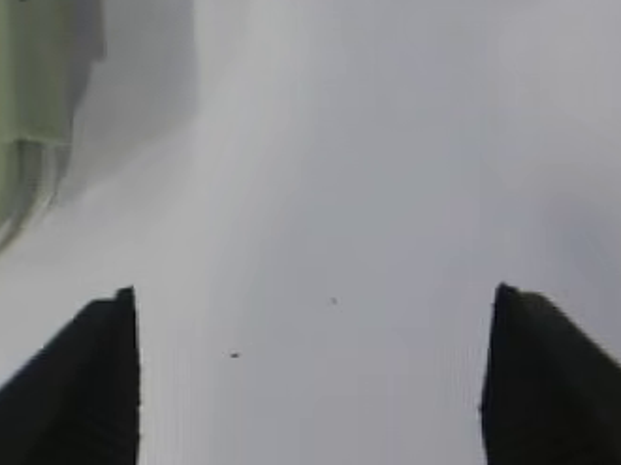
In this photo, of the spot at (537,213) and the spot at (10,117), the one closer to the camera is the spot at (10,117).
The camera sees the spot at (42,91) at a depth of 8.8 in.
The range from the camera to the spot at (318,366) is 10.2 in.
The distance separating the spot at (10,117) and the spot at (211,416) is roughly 4.0 in.
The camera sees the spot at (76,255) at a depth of 10.7 in.
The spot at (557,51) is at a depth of 9.9 in.
